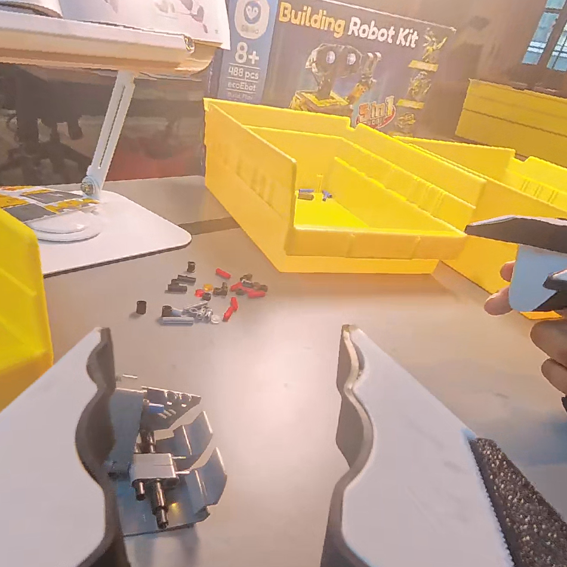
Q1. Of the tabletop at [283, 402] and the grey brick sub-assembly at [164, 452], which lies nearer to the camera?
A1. the grey brick sub-assembly

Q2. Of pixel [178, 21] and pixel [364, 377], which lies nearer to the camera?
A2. pixel [364, 377]

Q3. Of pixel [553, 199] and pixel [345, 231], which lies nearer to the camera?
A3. pixel [345, 231]

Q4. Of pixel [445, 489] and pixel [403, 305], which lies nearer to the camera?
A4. pixel [445, 489]

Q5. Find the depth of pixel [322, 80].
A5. 28.4 inches

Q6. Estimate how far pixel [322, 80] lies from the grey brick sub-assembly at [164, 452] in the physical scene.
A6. 24.0 inches

